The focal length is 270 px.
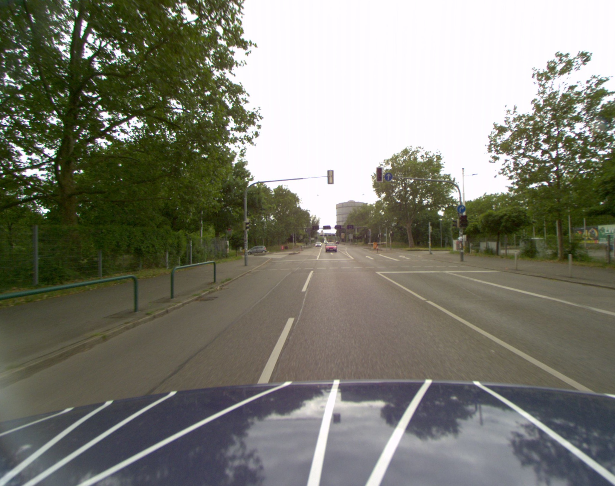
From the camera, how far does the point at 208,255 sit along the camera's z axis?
2360 cm

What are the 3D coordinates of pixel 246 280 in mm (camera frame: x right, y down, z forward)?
(-2717, 1720, 12963)

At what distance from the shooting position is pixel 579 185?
42.2 feet

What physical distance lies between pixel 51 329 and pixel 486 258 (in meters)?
23.9

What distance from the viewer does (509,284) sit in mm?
9858

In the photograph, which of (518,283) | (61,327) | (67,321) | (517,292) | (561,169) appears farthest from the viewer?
(561,169)

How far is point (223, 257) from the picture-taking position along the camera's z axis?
1058 inches

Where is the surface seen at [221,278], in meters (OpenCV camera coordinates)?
(-3.93, 1.65, 13.24)

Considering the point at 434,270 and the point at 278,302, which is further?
the point at 434,270

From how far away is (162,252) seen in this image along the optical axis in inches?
639

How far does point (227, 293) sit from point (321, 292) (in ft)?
11.1

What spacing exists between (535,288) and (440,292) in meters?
3.68

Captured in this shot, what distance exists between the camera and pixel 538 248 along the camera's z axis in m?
16.6

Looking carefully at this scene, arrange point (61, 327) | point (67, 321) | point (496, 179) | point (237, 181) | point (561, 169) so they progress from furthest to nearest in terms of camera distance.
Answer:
point (237, 181)
point (496, 179)
point (561, 169)
point (67, 321)
point (61, 327)

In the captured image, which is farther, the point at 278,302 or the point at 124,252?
the point at 124,252

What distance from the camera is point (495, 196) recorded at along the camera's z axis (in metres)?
67.4

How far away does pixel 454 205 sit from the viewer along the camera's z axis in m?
37.4

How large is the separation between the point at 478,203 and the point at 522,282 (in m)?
68.4

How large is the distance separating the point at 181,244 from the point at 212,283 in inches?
303

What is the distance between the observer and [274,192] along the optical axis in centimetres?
6835

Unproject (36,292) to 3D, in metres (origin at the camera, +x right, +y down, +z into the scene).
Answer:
(-8.37, 1.56, 9.54)

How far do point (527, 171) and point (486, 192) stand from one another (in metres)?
68.5
